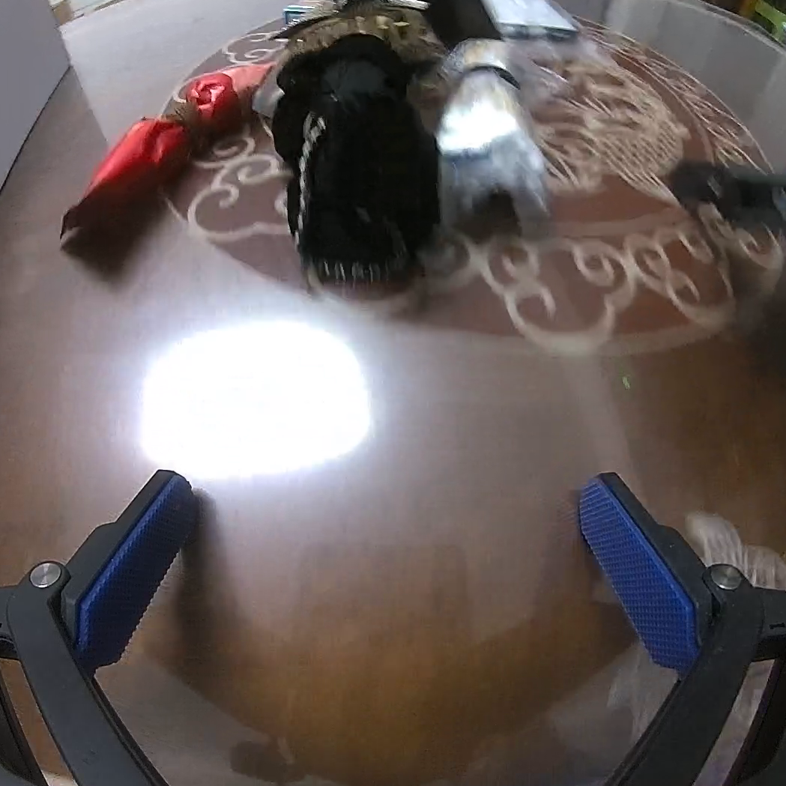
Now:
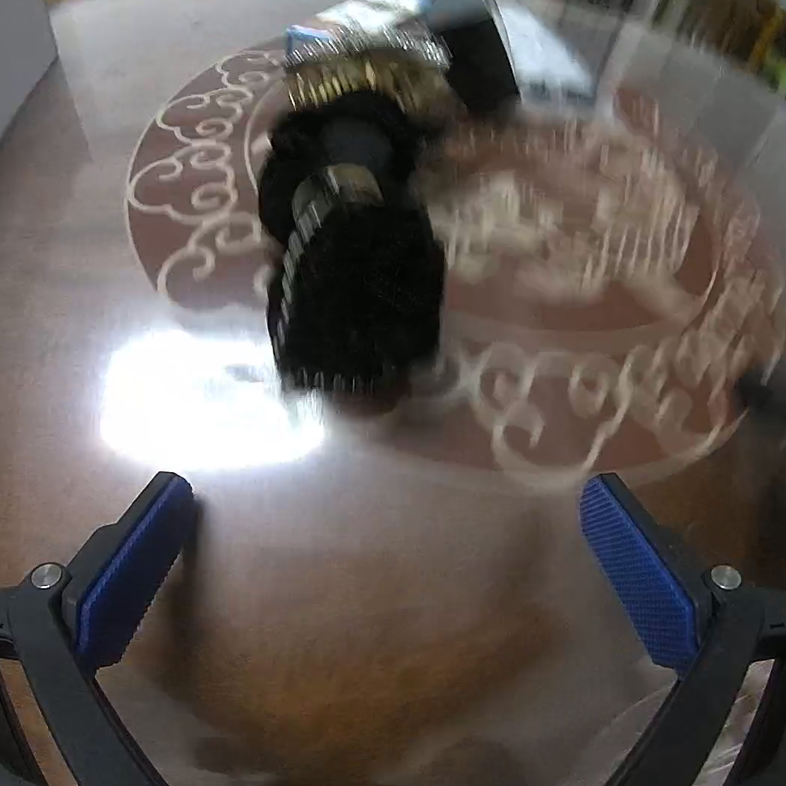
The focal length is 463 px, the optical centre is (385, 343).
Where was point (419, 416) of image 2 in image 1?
[434, 291]
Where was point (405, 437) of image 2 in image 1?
[422, 310]
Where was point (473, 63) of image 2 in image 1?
[454, 14]
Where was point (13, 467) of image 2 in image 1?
[54, 389]
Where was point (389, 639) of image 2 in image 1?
[423, 503]
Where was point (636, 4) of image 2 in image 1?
out of view
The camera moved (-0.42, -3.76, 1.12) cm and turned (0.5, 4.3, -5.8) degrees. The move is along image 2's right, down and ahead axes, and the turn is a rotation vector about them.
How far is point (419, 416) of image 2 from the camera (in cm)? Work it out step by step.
Same point in image 1: (434, 291)
Lens distortion: small
Without the rotation = (434, 291) rotated by (-0.5, -4.3, 5.8) degrees = (404, 299)
Disparity in y = 299 - 416 = -117 px
Pixels from centre = 299 - 343 = -44 px
Depth = (focal length · move down - pixels from centre · move ahead) / disparity = (463 · (-3.76) - (-44) · 1.12) / (-117) = (-1740.88 - (-49.28)) / (-117) = -1691.6 / (-117) = 14.5 cm
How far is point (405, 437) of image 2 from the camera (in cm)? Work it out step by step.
Same point in image 1: (422, 310)
Lens distortion: small
Without the rotation = (422, 310) rotated by (-0.5, -4.3, 5.8) degrees = (390, 316)
Disparity in y = 316 - 437 = -121 px
Pixels from centre = 316 - 343 = -27 px
Depth = (focal length · move down - pixels from centre · move ahead) / disparity = (463 · (-3.76) - (-27) · 1.12) / (-121) = (-1740.88 - (-30.24)) / (-121) = -1710.64 / (-121) = 14.1 cm
